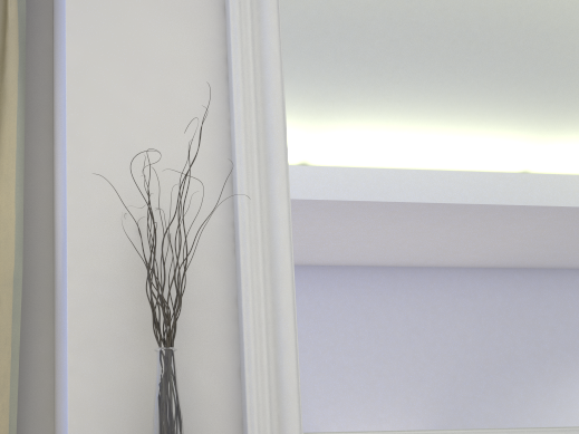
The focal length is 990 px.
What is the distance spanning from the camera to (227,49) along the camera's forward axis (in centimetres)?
155

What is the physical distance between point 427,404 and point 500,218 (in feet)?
1.07

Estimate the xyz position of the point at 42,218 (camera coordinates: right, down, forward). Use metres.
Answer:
(-0.45, 0.00, 1.79)

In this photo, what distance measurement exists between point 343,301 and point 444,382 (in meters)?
0.19

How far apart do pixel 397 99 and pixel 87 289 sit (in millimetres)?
579

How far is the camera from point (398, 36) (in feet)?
5.35

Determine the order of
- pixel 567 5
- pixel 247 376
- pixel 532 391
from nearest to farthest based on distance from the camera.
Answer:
1. pixel 247 376
2. pixel 532 391
3. pixel 567 5

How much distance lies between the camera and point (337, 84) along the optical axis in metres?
1.58

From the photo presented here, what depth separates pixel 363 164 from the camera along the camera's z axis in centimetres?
155

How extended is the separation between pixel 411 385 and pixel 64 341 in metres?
0.52

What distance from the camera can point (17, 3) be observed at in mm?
1815

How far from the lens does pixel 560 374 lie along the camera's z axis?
1.54m

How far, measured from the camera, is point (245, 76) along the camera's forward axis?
152 centimetres

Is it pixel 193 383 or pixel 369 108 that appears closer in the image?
pixel 193 383

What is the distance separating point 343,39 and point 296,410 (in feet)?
1.96

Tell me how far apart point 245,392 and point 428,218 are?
408 mm

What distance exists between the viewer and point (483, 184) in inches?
63.0

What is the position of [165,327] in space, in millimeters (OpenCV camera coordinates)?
(-169, 151, 1336)

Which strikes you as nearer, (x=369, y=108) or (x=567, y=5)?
(x=369, y=108)

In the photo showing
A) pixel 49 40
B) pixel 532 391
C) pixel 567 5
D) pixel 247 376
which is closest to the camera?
pixel 247 376

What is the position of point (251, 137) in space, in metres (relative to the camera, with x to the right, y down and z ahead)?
(-0.06, -0.12, 1.49)

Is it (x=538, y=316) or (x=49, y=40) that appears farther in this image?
(x=49, y=40)

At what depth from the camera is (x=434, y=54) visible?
1641 millimetres
